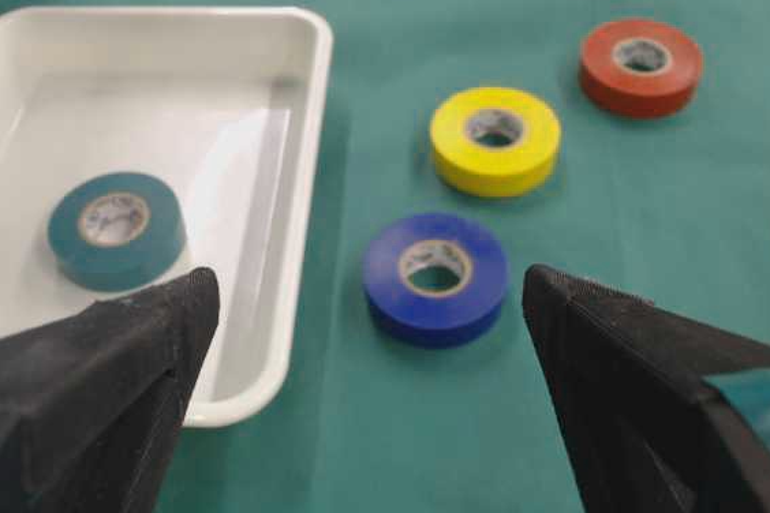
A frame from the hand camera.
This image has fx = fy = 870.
Question: More than 40 mm wide: is that true of the blue tape roll at pixel 426,317? (yes/no)
Answer: yes

Question: More than 40 mm wide: is that true of the yellow roll at pixel 496,135? (yes/no)
Answer: yes

Question: More than 110 mm wide: is that true of the red roll at pixel 640,67? (yes/no)
Answer: no

